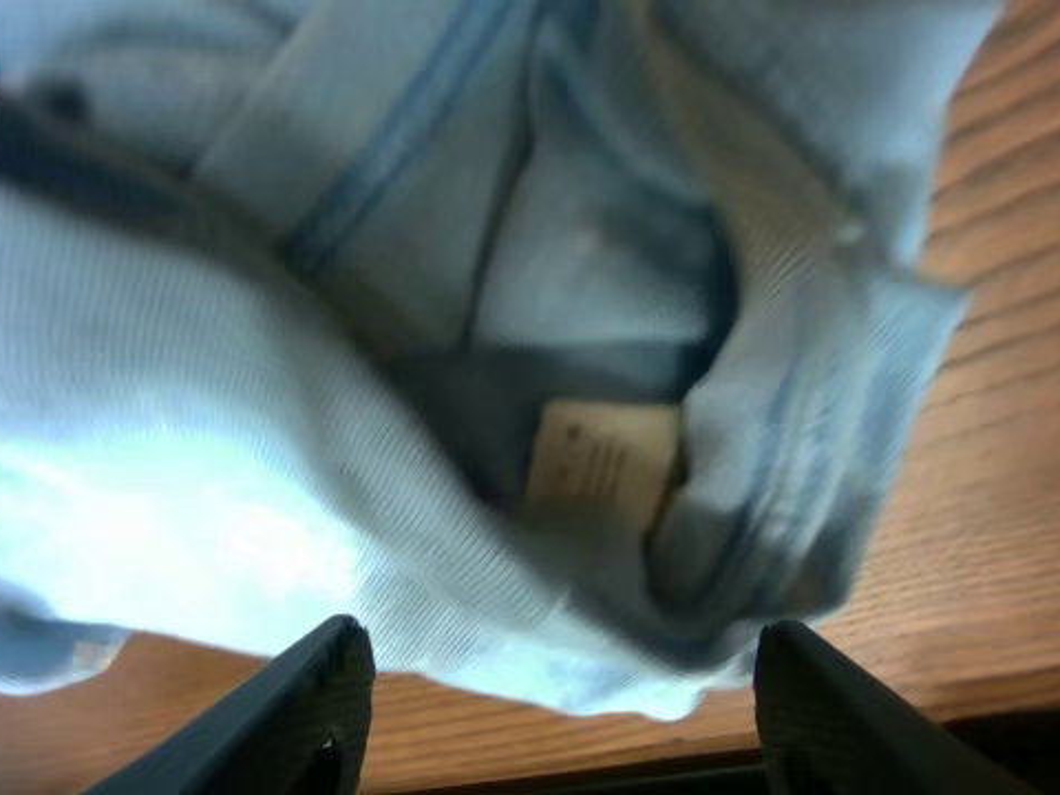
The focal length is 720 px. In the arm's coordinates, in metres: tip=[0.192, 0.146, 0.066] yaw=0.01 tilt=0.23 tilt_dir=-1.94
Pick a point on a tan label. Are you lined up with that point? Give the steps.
Tan label: at (608, 442)
Going straight down, the gripper lands at: (590, 367)
Error right in the image ~ 0.005 m
Error up in the image ~ -0.016 m
Image right, in the arm's axes = (cos(yaw), sin(yaw)) = (cos(0.01), sin(0.01)) = (1.000, 0.010)
Image up, in the arm's axes = (-sin(yaw), cos(yaw)) = (-0.010, 1.000)
Move = error right * image right + error up * image up = 0.005 * (1.000, 0.010) + (-0.016) * (-0.010, 1.000) = (0.005, -0.016) m
Goal = tip + move = (0.192, 0.146) + (0.005, -0.016) = (0.197, 0.130) m
Length of the move = sqrt(0.005**2 + (-0.016)**2) = 0.017 m
Lined up (within 0.02 m)? 0.017 < 0.02, so yes
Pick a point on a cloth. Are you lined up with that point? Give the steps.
Cloth: at (274, 232)
Going straight down, the gripper lands at: (590, 367)
Error right in the image ~ -0.063 m
Error up in the image ~ 0.027 m
Image right, in the arm's axes = (cos(yaw), sin(yaw)) = (cos(0.01), sin(0.01)) = (1.000, 0.010)
Image up, in the arm's axes = (-sin(yaw), cos(yaw)) = (-0.010, 1.000)
Move = error right * image right + error up * image up = -0.063 * (1.000, 0.010) + 0.027 * (-0.010, 1.000) = (-0.063, 0.026) m
Goal = tip + move = (0.192, 0.146) + (-0.063, 0.026) = (0.129, 0.172) m
Length of the move = sqrt((-0.063)**2 + 0.026**2) = 0.068 m
Lined up (within 0.02 m)? 0.068 >= 0.02, so no
